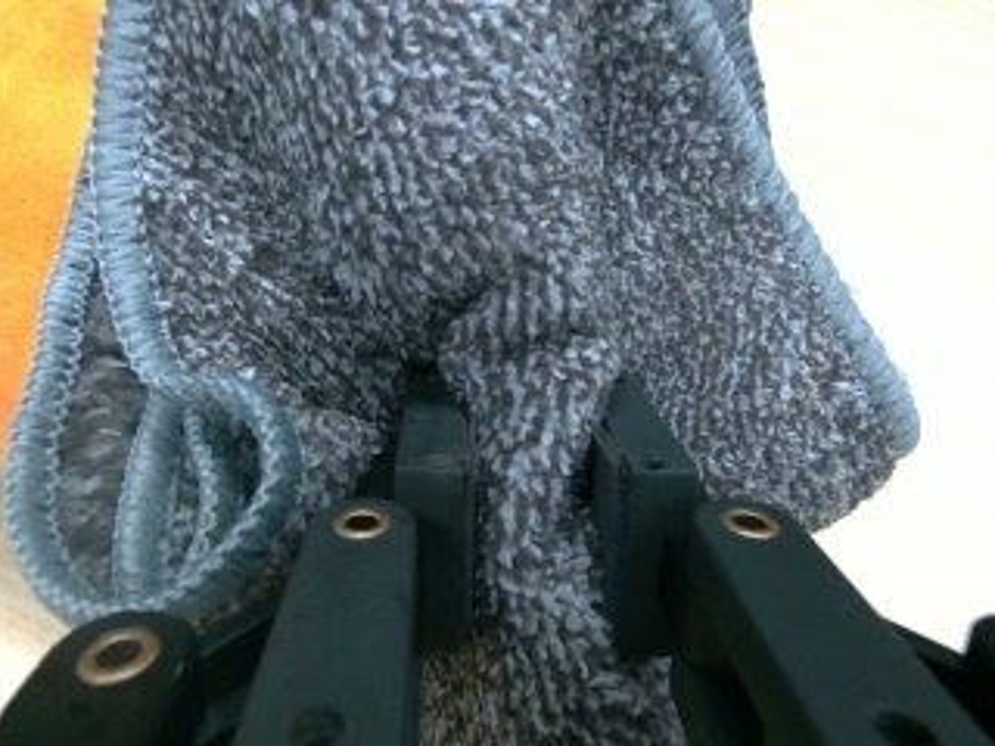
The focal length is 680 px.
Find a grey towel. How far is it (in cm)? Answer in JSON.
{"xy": [483, 200], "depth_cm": 8.4}
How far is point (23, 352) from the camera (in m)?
0.094
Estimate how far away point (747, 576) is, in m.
0.063
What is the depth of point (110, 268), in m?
0.082
